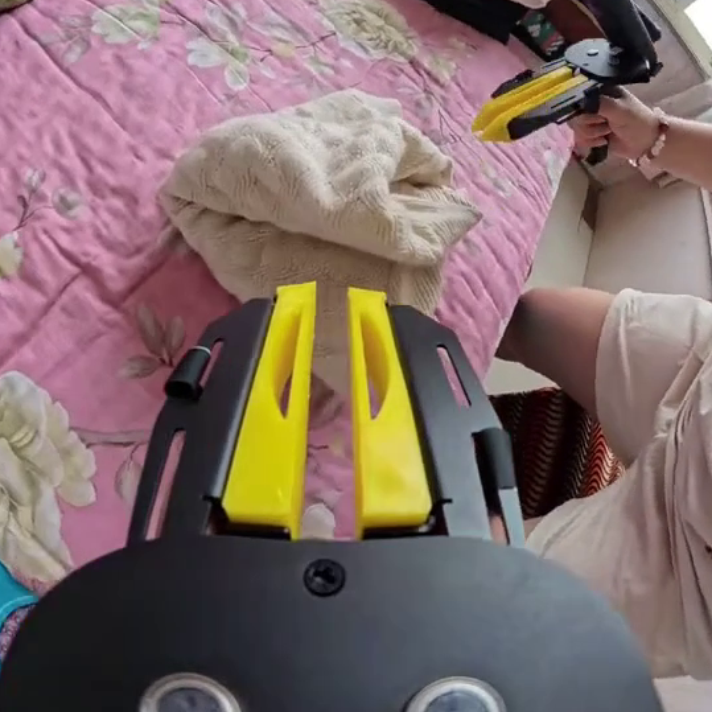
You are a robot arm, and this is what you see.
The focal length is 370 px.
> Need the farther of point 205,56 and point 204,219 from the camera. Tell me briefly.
It would be point 205,56.
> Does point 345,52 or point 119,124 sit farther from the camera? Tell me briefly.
It would be point 345,52.
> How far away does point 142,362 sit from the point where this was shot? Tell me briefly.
Point 142,362 sits about 11.5 inches away.
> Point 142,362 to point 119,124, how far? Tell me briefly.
Somewhere around 10.0 inches.
